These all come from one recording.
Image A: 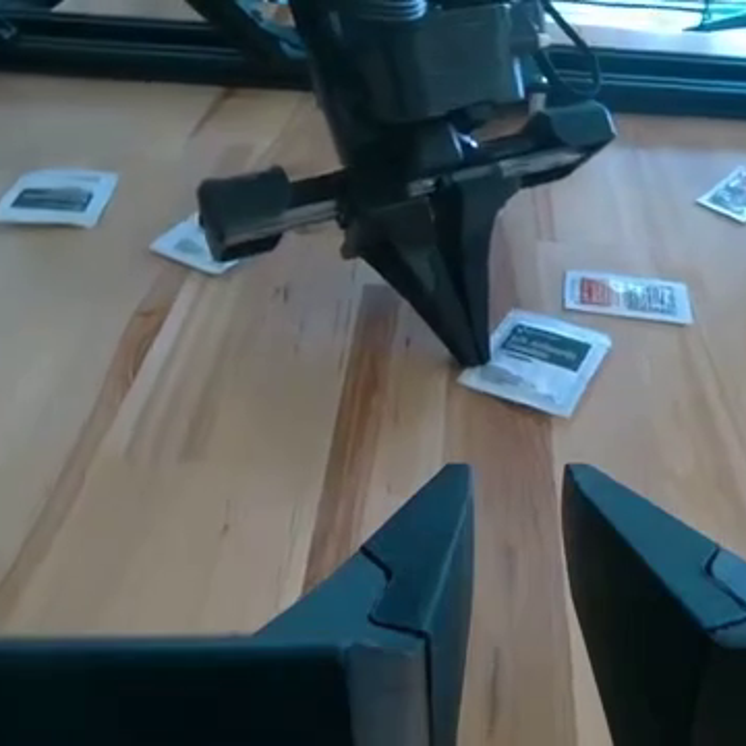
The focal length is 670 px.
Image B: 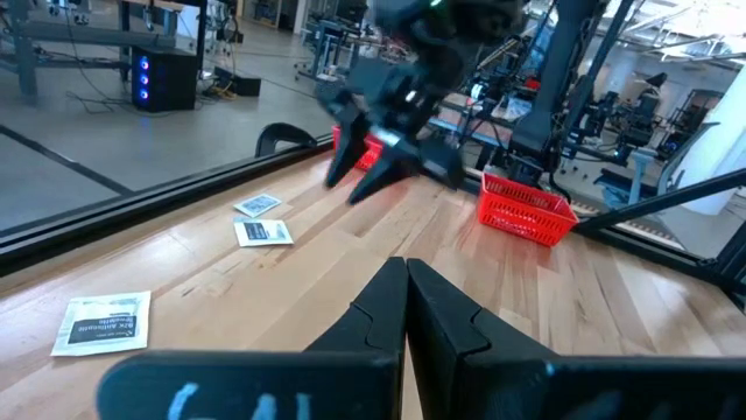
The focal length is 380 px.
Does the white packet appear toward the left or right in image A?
right
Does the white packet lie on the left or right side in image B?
left
